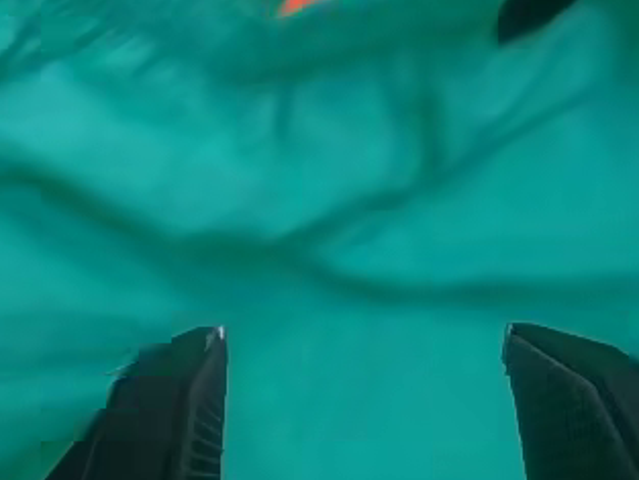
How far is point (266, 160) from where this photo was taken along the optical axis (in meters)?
0.234

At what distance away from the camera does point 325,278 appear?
24.1 cm

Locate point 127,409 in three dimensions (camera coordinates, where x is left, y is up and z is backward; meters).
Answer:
(0.019, -0.016, -0.077)

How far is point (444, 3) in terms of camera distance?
0.779 feet

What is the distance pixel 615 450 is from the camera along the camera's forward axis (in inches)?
2.81

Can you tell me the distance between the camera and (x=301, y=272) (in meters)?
0.240

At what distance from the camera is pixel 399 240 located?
0.249 metres

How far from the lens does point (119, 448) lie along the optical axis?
7.2cm

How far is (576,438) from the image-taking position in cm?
8.0

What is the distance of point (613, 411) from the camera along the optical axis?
75 mm
